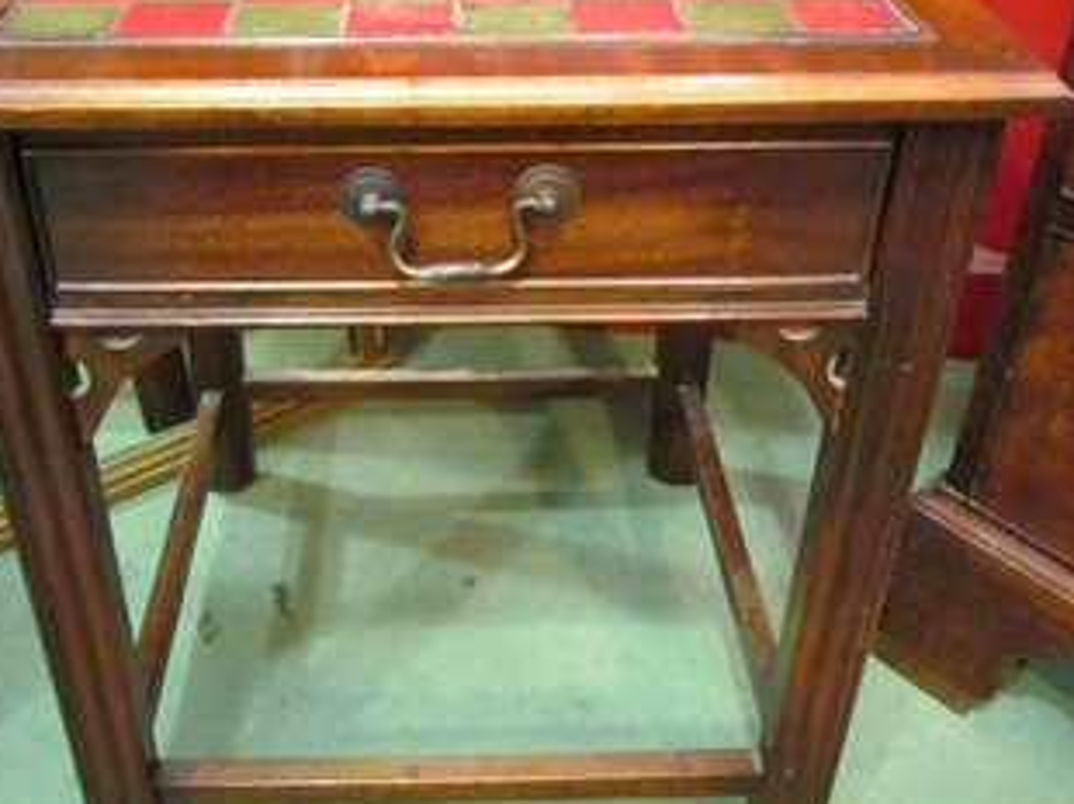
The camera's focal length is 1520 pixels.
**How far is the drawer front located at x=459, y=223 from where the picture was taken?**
I'd say 23.7 in.

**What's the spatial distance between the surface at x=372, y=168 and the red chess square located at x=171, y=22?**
roughly 4.0 in

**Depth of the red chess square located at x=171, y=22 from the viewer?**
I'd estimate 23.7 in.

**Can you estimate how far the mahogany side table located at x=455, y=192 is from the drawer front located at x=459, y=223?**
Roughly 0.5 in.

